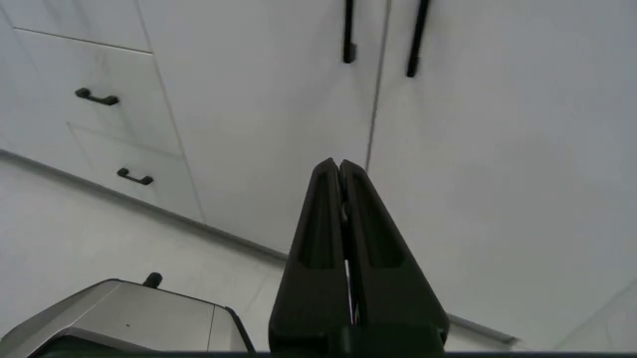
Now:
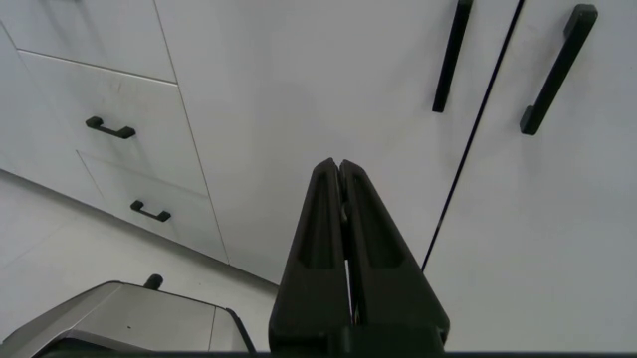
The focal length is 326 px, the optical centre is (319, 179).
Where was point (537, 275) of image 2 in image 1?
[445, 205]
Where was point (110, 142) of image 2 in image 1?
[97, 110]
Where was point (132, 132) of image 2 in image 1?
[116, 100]
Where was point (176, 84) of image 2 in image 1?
[151, 53]
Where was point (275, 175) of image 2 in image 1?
[236, 132]
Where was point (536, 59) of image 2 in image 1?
[409, 15]
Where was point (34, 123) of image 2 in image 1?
[29, 98]
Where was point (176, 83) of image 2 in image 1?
[151, 52]
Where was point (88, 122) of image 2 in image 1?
[77, 93]
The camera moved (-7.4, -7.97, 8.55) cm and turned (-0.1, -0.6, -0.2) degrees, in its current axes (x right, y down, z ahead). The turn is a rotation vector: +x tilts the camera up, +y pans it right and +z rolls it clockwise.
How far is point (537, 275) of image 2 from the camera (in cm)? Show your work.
Same point in image 1: (445, 205)
Lens distortion: small
With the camera's turn undone = (445, 205) rotated by (0.1, 0.6, 0.2) degrees = (449, 205)
Disparity in x = 449 - 537 = -88 px
Pixels from centre = 449 - 319 = 130 px
Depth = (focal length · move right - pixels from centre · move ahead) / disparity = (326 · (-7.4) - 130 · 8.55) / (-88) = (-2412.4 - 1111.5) / (-88) = -3523.9 / (-88) = 40.0 cm
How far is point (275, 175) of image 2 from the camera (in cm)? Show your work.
Same point in image 1: (236, 132)
Lens distortion: small
With the camera's turn undone = (236, 132) rotated by (0.1, 0.6, 0.2) degrees = (240, 131)
Disparity in y = 131 - 175 = -44 px
Pixels from centre = 131 - 179 = -48 px
Depth = (focal length · move down - pixels from centre · move ahead) / disparity = (326 · (-7.97) - (-48) · 8.55) / (-44) = (-2598.22 - (-410.4)) / (-44) = -2187.82 / (-44) = 49.7 cm
